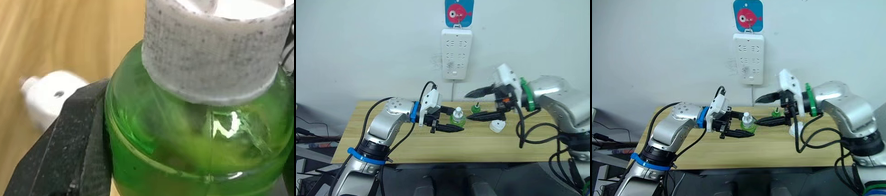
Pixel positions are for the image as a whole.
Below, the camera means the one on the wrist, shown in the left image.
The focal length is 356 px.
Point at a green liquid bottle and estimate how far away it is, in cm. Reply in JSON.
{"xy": [198, 144], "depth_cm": 6.5}
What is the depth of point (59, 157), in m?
0.06
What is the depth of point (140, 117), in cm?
6.8
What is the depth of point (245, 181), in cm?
6.8
